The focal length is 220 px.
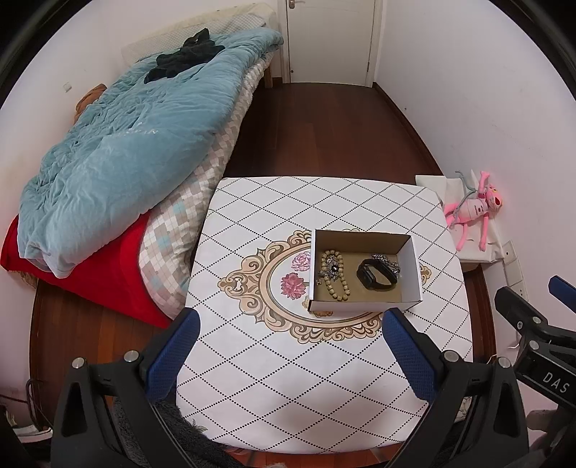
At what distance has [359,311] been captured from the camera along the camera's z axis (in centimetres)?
35.1

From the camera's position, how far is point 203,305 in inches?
14.54

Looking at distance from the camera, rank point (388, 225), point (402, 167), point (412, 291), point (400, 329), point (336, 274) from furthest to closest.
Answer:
point (402, 167)
point (388, 225)
point (336, 274)
point (412, 291)
point (400, 329)

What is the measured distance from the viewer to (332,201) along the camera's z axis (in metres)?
0.473

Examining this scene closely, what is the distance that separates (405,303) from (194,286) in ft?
1.206

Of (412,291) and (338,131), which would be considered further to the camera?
(338,131)

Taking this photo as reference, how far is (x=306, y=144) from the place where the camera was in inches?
50.03

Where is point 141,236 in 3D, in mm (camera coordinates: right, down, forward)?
(-311, -18, 388)

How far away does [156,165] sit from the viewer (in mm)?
389

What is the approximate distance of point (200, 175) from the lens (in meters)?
0.522

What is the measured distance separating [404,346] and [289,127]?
5.077 ft

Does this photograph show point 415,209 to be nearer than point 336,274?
No

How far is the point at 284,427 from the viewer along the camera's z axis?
0.266m

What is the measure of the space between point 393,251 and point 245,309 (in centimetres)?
29.3

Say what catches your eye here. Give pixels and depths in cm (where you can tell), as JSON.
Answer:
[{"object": "open cardboard box", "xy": [410, 273], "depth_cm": 33.6}, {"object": "pink plush toy", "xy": [475, 212], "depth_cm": 66.5}, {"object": "beige bead bracelet", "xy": [336, 284]}, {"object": "blue quilt", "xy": [119, 151], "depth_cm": 35.1}, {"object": "silver chain", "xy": [386, 261]}, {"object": "black watch band", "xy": [376, 277]}]

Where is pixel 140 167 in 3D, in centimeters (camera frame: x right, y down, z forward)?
(-31.3, -16.3, 36.6)

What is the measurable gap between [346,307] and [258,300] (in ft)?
0.493

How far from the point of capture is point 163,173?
0.404 metres
